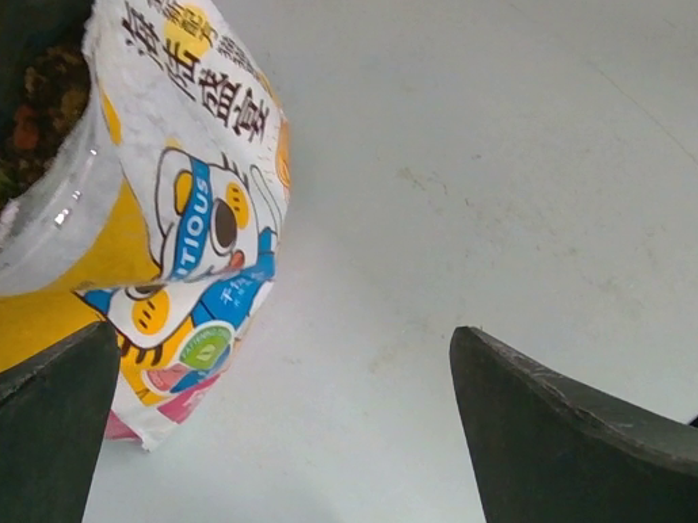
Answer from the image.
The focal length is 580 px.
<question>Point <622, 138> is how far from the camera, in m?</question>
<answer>It's 0.472 m away.</answer>
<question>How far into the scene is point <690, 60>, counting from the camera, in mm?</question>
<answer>About 484 mm.</answer>
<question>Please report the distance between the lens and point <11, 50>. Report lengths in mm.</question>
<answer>Point <11, 50> sits about 295 mm away.</answer>
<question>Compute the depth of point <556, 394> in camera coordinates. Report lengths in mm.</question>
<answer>Somewhere near 101 mm.</answer>
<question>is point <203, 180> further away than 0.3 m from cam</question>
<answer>No.</answer>
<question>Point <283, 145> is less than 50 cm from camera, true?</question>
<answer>Yes.</answer>
